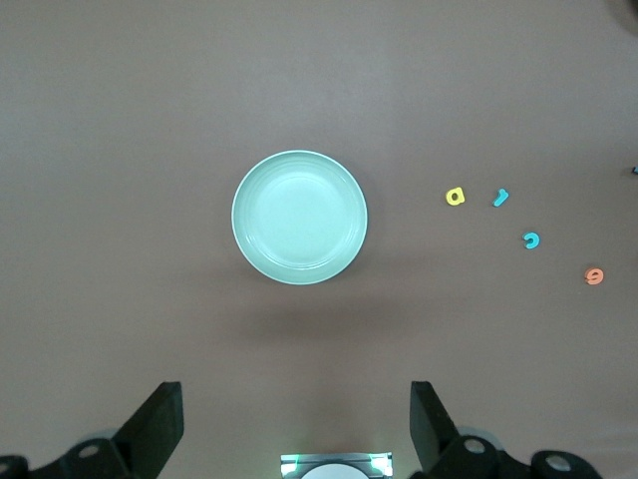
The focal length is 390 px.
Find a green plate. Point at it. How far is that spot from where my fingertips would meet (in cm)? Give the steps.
Where the fingertips would meet: at (297, 390), depth ≈ 16.4 cm
Green plate: at (300, 214), depth ≈ 58.4 cm
Forward = object depth - fingertip depth = 58.4 - 16.4 = 42.0 cm
Right of the fingertips ≈ -2.2 cm
Down from the fingertips ≈ -10.7 cm
Distance = sqrt(forward^2 + right^2 + down^2) = sqrt(42.0^2 + (-2.2)^2 + (-10.7)^2) = 43.4 cm
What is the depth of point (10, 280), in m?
0.615
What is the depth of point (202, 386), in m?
0.649
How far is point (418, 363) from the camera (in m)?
0.638
